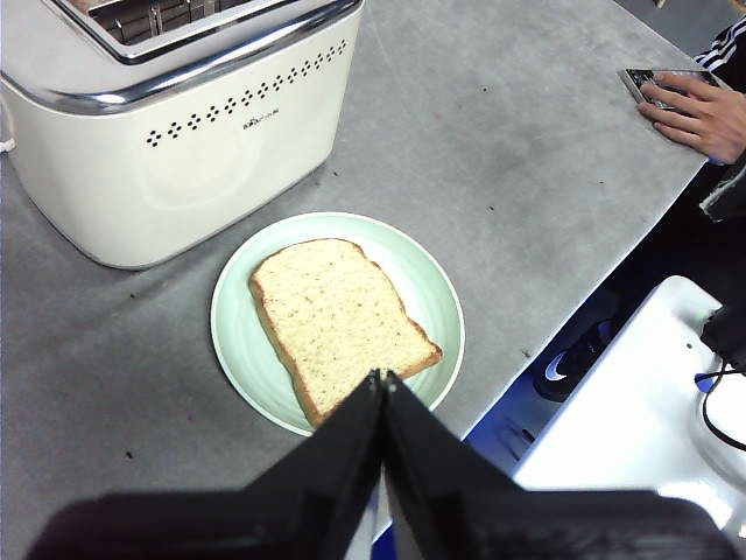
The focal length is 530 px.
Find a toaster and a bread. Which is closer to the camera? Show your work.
Toaster: pixel (174, 139), depth: about 31.9 cm
Bread: pixel (336, 321), depth: about 42.2 cm
Depths: 31.9 < 42.2
Answer: toaster
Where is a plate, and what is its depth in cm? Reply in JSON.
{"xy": [438, 308], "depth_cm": 45.4}
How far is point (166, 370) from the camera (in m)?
0.39
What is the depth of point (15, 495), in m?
0.33
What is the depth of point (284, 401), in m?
0.39
